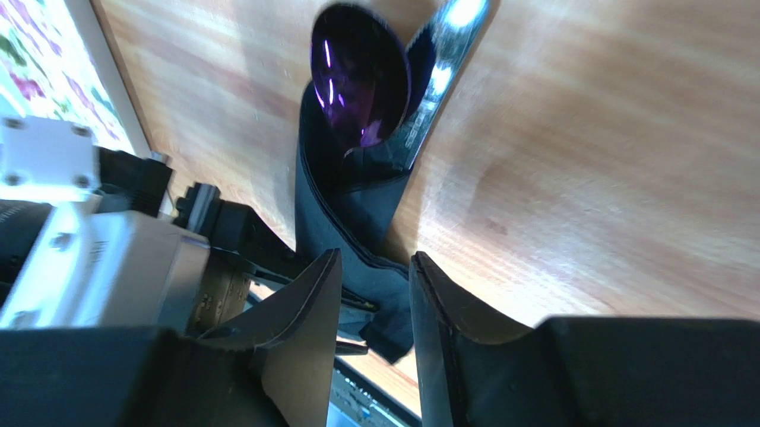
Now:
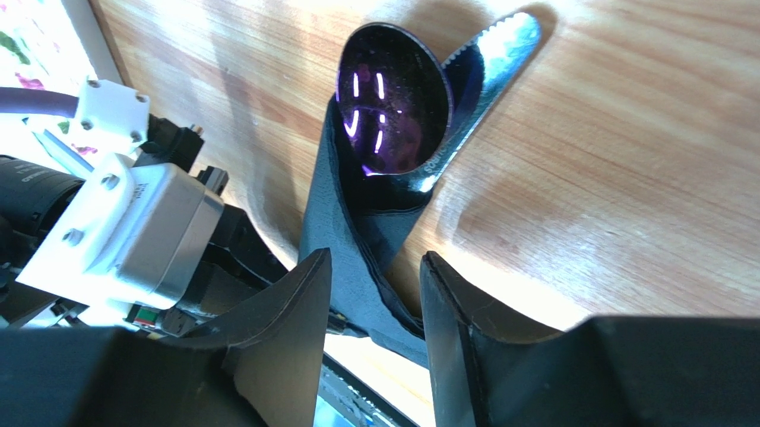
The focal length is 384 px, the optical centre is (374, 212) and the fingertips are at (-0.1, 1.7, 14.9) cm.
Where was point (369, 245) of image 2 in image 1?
[352, 230]
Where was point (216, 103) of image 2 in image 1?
[216, 99]
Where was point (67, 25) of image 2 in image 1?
[70, 25]
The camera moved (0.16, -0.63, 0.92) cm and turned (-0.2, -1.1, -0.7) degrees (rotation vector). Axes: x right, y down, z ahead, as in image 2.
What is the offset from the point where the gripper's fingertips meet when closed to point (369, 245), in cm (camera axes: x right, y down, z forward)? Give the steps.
Match in image 1: (352, 230)
Lens distortion: too large to triangulate
Depth by eye: about 18.2 cm
Right of the camera = (x - centre x) * depth / focal length = (369 - 374) * 18.2 / 384 = -0.2 cm
Down from the camera = (y - centre y) * depth / focal length = (245 - 212) * 18.2 / 384 = 1.6 cm
From the fingertips = (right, down, depth) - fingertips = (-0.2, 1.6, 18.2) - (-0.1, 1.7, 14.9) = (-0.1, -0.1, 3.3) cm
Between the fingers? no
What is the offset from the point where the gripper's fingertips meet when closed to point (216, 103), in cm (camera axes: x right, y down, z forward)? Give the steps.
Match in image 1: (216, 99)
Lens distortion: small
Without the rotation = (216, 99) rotated by (0.2, 1.1, 0.7) degrees = (226, 97)
Shift in x = 226 - 216 = 10 px
Pixels from centre = 226 - 374 = -148 px
Depth = (focal length * move right - pixels from centre * move ahead) / shift = (384 * 0.16 - (-148) * 0.92) / 10 = (61.44 - (-136.16)) / 10 = 197.6 / 10 = 19.8 cm
Right of the camera = (x - centre x) * depth / focal length = (216 - 374) * 19.8 / 384 = -8.1 cm
Down from the camera = (y - centre y) * depth / focal length = (103 - 212) * 19.8 / 384 = -5.6 cm
From the fingertips = (right, down, depth) - fingertips = (-8.1, -5.6, 19.8) - (-0.1, 1.7, 14.9) = (-8.0, -7.3, 4.9) cm
Between the fingers? no
